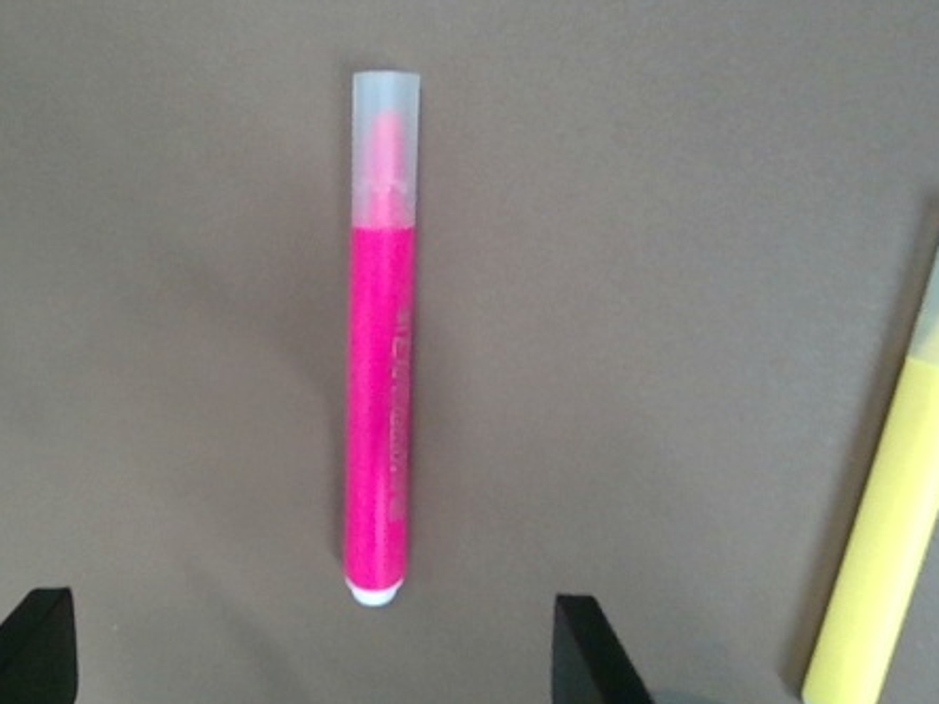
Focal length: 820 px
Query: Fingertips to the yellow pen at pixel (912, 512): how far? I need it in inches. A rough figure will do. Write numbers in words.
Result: five inches
